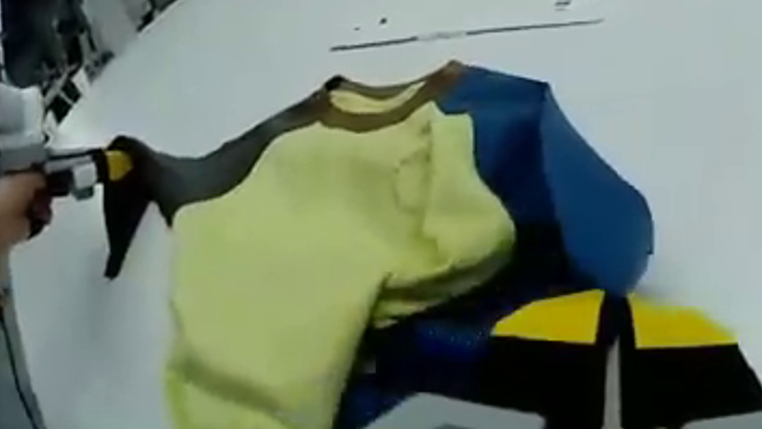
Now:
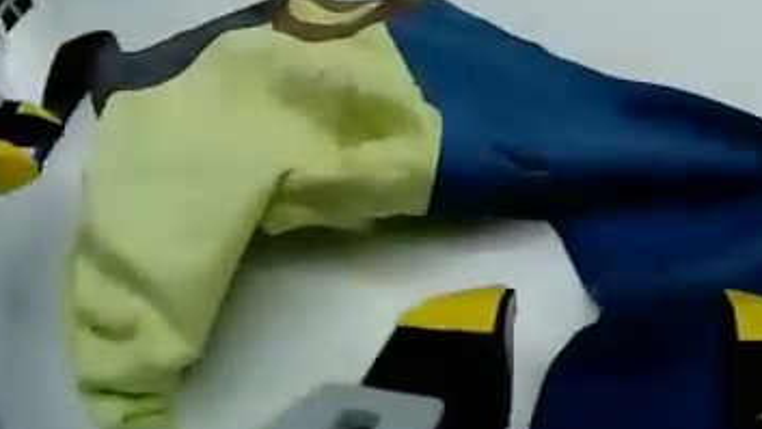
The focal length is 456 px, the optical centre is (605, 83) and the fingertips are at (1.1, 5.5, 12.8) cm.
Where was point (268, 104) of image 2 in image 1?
[331, 202]
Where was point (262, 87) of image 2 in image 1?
[323, 184]
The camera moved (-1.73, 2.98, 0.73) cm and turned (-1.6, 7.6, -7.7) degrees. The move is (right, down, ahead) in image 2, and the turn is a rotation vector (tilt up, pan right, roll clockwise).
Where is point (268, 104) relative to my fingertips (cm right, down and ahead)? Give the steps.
Same point in image 1: (331, 202)
Lens distortion: too large to triangulate
Estimated depth ≈ 20.4 cm
Right of the camera ≈ -18.9 cm
Down from the camera ≈ 1.2 cm
From the fingertips = (right, down, depth) - fingertips = (-18.9, 1.2, 20.4) - (1.1, 5.5, 12.8) = (-20.0, -4.3, 7.6) cm
Between the fingers? no
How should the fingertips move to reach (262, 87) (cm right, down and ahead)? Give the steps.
Same point in image 1: (323, 184)
Lens distortion: too large to triangulate
Estimated depth ≈ 21.4 cm
Right of the camera ≈ -20.4 cm
Down from the camera ≈ 0.2 cm
From the fingertips = (right, down, depth) - fingertips = (-20.4, 0.2, 21.4) - (1.1, 5.5, 12.8) = (-21.5, -5.3, 8.6) cm
Between the fingers? no
